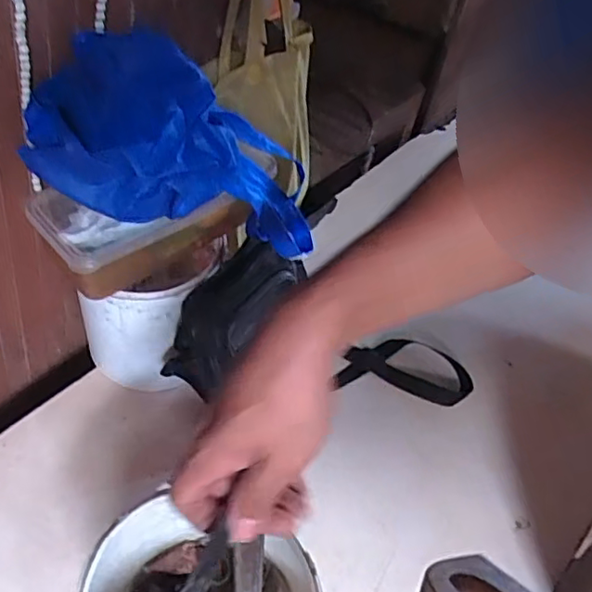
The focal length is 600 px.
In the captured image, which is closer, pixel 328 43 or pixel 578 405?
pixel 578 405

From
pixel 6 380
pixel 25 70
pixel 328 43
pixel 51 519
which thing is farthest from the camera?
pixel 328 43

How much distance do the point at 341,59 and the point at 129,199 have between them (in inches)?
38.97

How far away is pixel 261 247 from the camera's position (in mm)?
687

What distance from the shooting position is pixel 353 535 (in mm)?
670

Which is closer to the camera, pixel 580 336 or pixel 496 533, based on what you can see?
pixel 496 533

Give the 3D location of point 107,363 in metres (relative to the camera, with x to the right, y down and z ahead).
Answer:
(-0.238, 0.085, 0.726)

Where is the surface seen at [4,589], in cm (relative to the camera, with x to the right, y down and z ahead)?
(-29.6, 29.8, 57.5)

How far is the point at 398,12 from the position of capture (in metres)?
1.410

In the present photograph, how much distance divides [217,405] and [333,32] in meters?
1.229

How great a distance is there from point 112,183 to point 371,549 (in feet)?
1.552

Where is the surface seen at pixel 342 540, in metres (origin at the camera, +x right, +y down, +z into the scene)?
(0.049, 0.268, 0.665)

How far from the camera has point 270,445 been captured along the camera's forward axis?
331mm

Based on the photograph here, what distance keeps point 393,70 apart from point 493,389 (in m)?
0.868

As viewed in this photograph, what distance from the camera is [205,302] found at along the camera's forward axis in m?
0.641

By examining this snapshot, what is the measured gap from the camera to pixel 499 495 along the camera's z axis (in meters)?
0.745

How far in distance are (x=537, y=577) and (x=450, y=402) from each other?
0.218 meters

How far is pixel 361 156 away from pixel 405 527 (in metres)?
0.706

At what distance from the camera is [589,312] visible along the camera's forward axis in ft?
2.988

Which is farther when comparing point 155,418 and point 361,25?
point 361,25

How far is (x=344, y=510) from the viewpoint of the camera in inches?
26.98

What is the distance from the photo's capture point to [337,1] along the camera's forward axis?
135.8cm

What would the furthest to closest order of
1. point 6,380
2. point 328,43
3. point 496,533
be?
1. point 328,43
2. point 6,380
3. point 496,533
